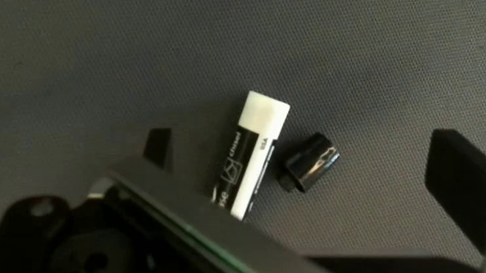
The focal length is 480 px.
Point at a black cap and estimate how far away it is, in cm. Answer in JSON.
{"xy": [315, 154], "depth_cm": 22.4}
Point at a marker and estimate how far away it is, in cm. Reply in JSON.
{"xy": [263, 116], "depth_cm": 21.4}
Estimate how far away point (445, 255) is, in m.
0.25
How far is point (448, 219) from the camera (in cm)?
25.3
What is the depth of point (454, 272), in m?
0.09
